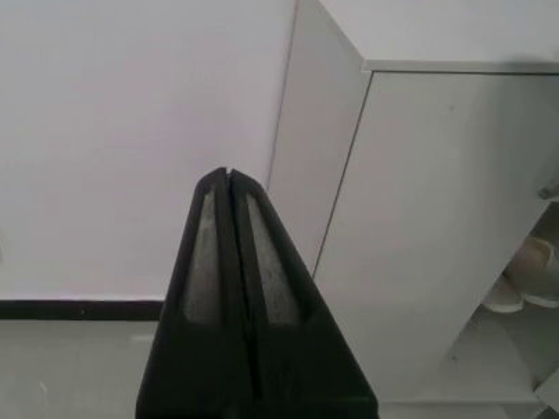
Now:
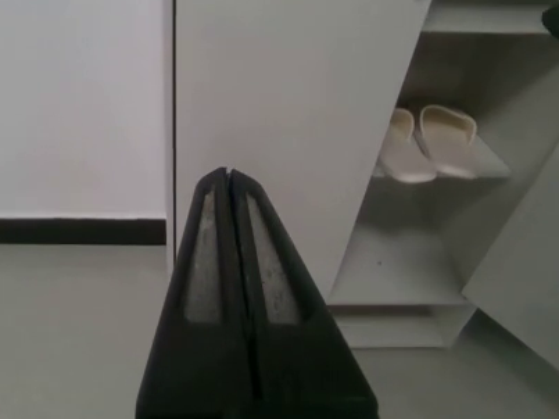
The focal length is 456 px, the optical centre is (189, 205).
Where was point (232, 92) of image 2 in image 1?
[372, 271]
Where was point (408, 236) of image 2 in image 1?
[477, 328]
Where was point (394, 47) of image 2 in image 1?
[517, 241]
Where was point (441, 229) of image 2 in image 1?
[509, 323]
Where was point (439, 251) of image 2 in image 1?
[507, 345]
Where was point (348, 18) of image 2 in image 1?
[483, 224]
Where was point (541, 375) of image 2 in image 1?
out of view
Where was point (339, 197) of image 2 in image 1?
[442, 333]
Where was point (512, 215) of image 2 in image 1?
out of view
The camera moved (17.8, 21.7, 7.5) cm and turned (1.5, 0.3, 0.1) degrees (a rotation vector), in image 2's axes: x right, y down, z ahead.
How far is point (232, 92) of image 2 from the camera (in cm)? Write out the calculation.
In image 1: (372, 271)
Lens distortion: small
Without the rotation = (372, 271) rotated by (-1.5, -0.3, -0.1) degrees = (370, 283)
Disparity in y = 283 − 92 = 191 px
Pixels from centre = 283 − 205 = 78 px
Depth = (focal length × move down − pixels from centre × move ahead) ÷ disparity = (456 × 21.7 − 78 × 7.5) ÷ 191 = (9895.2 − 585) ÷ 191 = 9310.2 ÷ 191 = 48.7 cm
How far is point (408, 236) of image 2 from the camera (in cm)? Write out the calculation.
In image 1: (477, 328)
Lens distortion: small
Without the rotation = (477, 328) rotated by (-1.5, -0.3, -0.1) degrees = (476, 340)
Disparity in y = 340 − 236 = 104 px
Pixels from centre = 340 − 205 = 135 px
Depth = (focal length × move down − pixels from centre × move ahead) ÷ disparity = (456 × 21.7 − 135 × 7.5) ÷ 104 = (9895.2 − 1012.5) ÷ 104 = 8882.7 ÷ 104 = 85.4 cm
